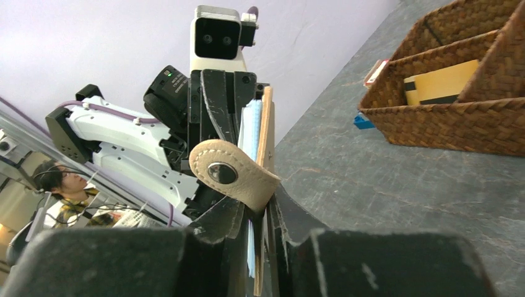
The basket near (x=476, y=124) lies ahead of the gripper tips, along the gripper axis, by 9.3 centimeters.
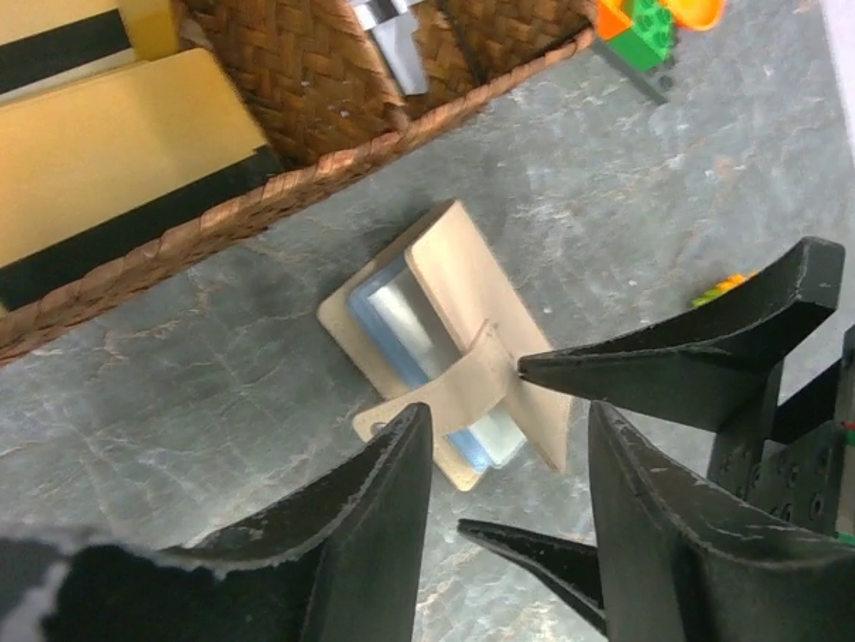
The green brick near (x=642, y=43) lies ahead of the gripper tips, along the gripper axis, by 26.2 centimeters.
